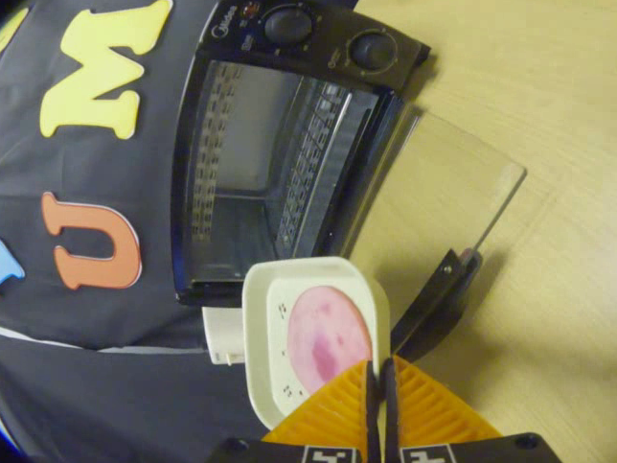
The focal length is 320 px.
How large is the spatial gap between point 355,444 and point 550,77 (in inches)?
9.83

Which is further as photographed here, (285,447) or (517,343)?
(517,343)

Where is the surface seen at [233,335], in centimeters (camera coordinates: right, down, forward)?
(-17.1, 24.8, 61.5)

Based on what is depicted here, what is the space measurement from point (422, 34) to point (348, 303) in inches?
12.31

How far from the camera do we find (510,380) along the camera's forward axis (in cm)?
15.6

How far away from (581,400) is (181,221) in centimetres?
35.6

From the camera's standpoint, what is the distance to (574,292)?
0.124 metres

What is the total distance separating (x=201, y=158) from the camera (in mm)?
240

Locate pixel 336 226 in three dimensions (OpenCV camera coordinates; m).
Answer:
(0.029, -0.006, 0.319)

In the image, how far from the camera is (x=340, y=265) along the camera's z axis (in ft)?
0.512

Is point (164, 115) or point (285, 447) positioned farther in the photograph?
point (164, 115)

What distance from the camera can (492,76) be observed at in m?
0.176

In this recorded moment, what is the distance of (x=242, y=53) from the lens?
0.590ft

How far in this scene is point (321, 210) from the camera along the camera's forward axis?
32.0cm

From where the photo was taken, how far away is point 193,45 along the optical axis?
0.464 meters

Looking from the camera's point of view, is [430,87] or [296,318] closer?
[296,318]

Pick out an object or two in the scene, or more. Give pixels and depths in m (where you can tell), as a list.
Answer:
- white dish [260, 340]: 0.246 m
- handle [442, 294]

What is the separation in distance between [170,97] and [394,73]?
1.652 feet
